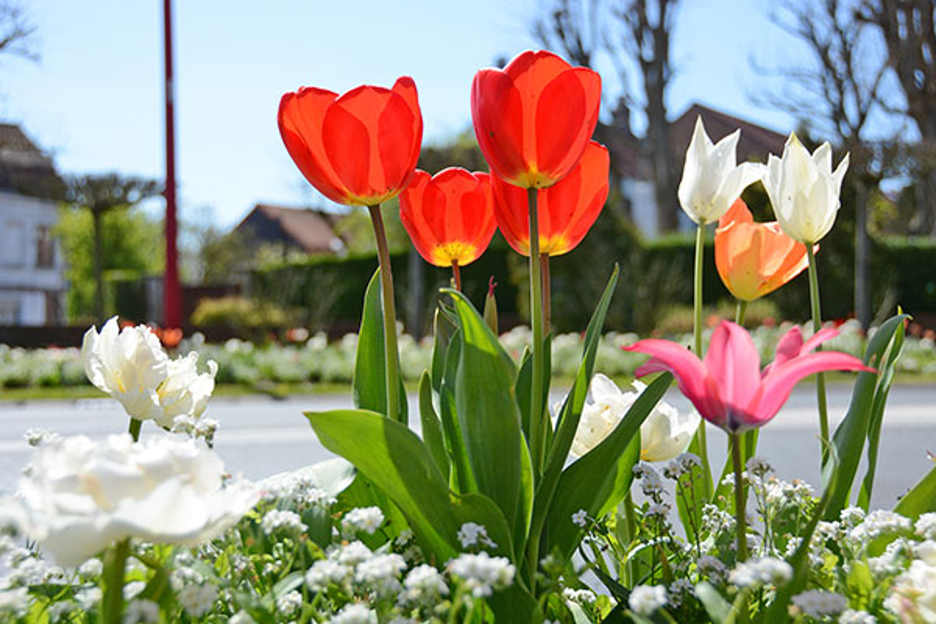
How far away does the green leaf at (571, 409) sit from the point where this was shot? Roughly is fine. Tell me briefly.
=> 777 millimetres.
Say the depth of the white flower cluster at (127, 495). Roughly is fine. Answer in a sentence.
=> The white flower cluster at (127, 495) sits about 639 millimetres away.
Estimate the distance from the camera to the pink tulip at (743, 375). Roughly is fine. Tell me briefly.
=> Depth: 688 millimetres.
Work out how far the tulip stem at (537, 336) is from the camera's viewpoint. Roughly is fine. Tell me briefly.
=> Somewhere near 749 millimetres.
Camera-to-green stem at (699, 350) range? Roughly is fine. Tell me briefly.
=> About 904 millimetres.
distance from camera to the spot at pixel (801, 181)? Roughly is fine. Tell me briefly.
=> Around 843 millimetres.
